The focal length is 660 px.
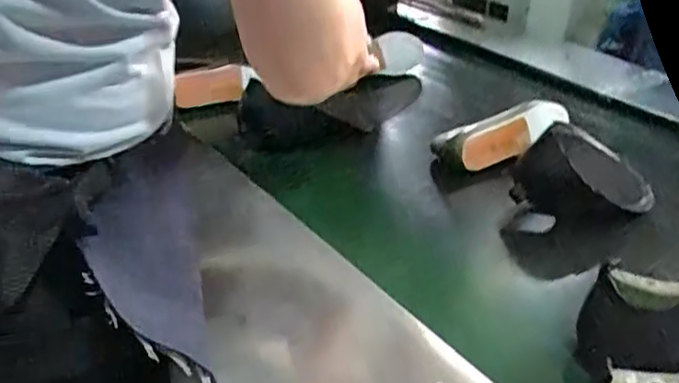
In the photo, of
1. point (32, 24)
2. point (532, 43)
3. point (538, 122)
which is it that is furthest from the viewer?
point (532, 43)

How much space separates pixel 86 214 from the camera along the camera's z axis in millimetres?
487

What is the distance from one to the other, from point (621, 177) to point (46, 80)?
84.8 centimetres

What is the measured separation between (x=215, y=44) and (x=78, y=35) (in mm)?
360

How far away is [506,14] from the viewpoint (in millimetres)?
1879

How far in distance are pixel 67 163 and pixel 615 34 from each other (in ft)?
5.42

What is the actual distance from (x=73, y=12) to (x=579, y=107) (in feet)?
3.13

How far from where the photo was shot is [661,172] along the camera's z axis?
3.672ft

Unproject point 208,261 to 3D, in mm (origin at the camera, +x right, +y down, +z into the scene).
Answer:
(-163, 87, 824)

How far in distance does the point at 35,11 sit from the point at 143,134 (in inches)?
4.75

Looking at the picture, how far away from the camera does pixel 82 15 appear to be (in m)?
0.43

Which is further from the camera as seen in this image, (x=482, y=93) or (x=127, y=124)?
(x=482, y=93)

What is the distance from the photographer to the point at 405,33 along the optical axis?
4.518 feet

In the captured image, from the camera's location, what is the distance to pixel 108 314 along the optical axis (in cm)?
51.6

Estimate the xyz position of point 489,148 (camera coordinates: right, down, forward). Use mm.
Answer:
(240, -68, 1060)

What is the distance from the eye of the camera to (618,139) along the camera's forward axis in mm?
1148

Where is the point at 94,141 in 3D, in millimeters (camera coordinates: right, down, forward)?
(-178, -36, 482)

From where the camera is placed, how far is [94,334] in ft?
1.72

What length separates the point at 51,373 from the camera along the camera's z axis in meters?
0.56

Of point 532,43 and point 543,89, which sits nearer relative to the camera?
point 543,89

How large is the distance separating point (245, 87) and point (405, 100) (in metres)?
0.38

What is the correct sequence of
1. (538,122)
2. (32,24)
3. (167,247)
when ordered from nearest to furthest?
(32,24), (167,247), (538,122)

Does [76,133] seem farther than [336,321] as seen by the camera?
No
